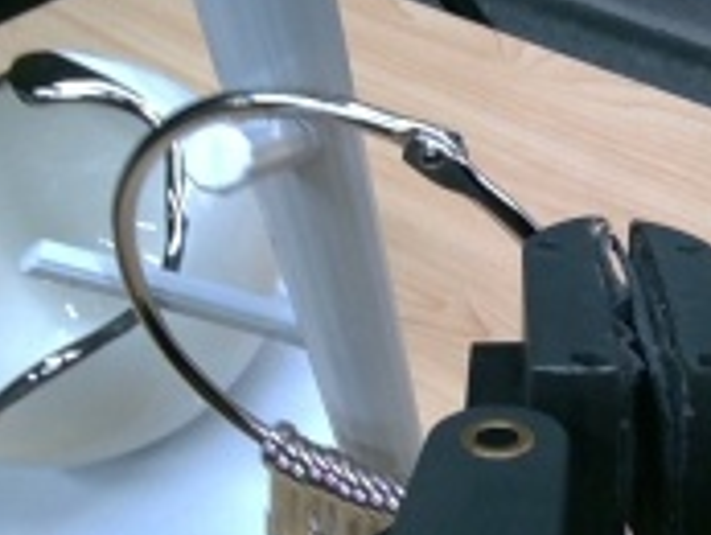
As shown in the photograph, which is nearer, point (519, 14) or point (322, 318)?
point (322, 318)

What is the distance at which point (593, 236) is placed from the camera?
11.0 centimetres

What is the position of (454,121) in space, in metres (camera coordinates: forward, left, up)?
(0.464, -0.053, 0.076)

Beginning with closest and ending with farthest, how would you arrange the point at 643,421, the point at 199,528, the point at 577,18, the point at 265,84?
the point at 643,421
the point at 265,84
the point at 199,528
the point at 577,18

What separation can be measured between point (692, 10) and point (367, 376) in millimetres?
1582

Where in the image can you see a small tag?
(326, 495)

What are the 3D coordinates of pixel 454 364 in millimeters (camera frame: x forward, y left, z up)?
(348, -39, -37)

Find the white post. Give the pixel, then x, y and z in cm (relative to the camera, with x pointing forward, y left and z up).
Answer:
(260,55), at (13.2, 1.3, 3.0)

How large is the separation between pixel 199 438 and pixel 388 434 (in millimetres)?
149

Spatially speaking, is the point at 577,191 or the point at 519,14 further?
the point at 519,14

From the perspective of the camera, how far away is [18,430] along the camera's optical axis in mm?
277

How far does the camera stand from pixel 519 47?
0.504 metres

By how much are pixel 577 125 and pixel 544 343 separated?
0.383 meters

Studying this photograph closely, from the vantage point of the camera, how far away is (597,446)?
3.09 inches

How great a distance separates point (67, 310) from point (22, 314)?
15mm

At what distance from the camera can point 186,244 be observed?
272mm

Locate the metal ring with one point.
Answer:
[281,261]

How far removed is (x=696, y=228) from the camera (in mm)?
376

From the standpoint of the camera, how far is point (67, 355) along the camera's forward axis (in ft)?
0.864

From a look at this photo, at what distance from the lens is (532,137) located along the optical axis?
44.2 centimetres
